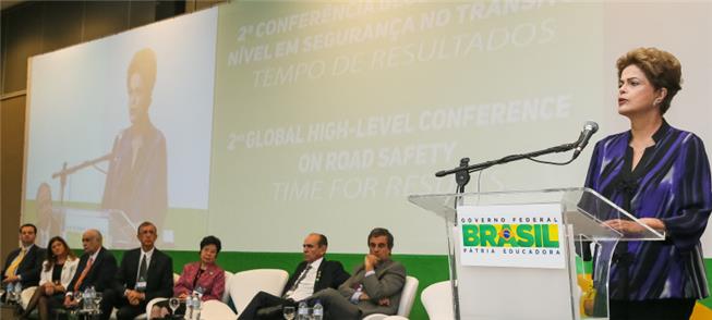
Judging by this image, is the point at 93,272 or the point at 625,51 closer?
the point at 625,51

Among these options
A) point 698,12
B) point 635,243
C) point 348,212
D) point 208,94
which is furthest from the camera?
point 208,94

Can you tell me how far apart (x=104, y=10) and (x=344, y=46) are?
14.3 feet

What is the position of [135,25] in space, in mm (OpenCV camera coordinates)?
(-2522, -1542, 9391)

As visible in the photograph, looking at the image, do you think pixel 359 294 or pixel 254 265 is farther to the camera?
pixel 254 265

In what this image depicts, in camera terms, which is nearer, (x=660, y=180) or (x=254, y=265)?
(x=660, y=180)

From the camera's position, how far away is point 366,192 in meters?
6.49

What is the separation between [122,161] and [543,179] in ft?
16.7

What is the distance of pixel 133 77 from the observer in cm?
896

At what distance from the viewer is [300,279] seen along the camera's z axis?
243 inches

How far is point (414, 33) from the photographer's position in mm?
6367

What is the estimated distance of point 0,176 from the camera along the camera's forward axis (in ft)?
38.9

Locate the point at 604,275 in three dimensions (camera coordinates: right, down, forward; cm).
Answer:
(72, 34, 238)

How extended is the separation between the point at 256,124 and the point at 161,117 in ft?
4.77

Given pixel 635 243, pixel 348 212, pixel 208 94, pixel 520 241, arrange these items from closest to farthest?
pixel 520 241 → pixel 635 243 → pixel 348 212 → pixel 208 94

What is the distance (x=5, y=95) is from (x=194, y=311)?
296 inches

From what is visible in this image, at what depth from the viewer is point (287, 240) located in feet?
23.1

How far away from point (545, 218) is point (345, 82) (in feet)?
15.3

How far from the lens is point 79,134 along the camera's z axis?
9641mm

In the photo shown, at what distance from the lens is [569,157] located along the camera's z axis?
5.21 m

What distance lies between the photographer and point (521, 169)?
18.3 ft

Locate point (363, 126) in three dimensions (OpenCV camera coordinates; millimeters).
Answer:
(61, -268, 6605)

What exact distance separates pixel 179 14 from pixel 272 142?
2.36 m
